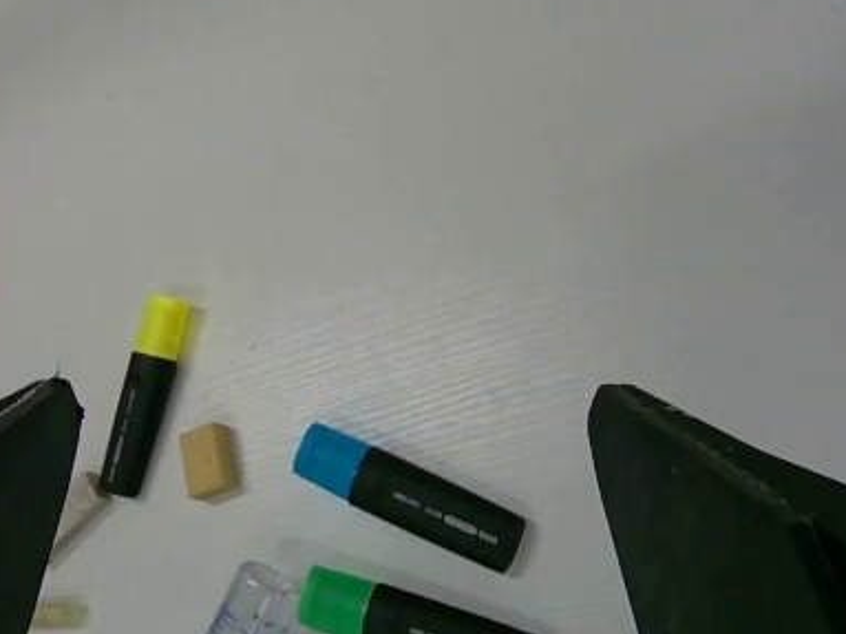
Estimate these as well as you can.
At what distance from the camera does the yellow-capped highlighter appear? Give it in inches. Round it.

Approx. 18 inches

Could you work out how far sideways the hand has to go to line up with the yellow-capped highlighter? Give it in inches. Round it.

Left 4 inches

